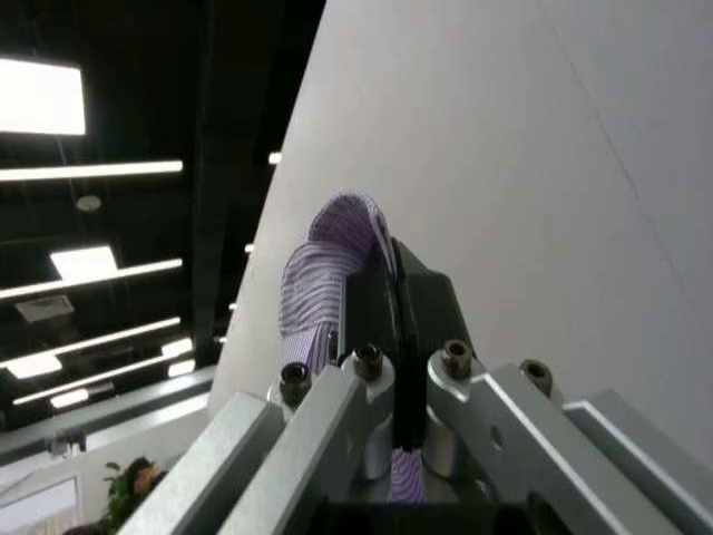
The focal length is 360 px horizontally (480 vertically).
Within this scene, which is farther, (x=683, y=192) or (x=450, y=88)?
(x=450, y=88)

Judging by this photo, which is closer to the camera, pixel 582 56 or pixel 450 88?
pixel 582 56

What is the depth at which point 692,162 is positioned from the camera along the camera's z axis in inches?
19.21

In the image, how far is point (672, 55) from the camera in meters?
0.487

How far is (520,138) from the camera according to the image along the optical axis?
69.5cm

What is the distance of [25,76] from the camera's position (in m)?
2.744

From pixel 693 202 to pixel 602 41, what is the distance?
22.2 centimetres

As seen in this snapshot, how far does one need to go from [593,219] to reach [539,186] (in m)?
0.103

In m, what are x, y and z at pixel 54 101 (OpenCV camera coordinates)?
(-2.433, -1.025, 2.931)

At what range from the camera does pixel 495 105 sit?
28.74 inches

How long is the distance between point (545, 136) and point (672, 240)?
229 millimetres

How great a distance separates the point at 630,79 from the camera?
534 mm

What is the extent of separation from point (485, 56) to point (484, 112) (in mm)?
82

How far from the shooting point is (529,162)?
685mm

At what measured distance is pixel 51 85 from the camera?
2.861m

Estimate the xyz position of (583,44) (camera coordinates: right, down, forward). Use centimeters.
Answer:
(37.3, -27.4, 58.1)

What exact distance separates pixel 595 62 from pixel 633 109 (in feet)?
0.273

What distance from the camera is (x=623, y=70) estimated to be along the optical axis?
54.0 centimetres

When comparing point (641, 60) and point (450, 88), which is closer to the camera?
point (641, 60)

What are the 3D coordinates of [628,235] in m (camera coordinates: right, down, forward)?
(0.435, -0.040, 0.565)

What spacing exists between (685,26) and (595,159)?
0.160 metres
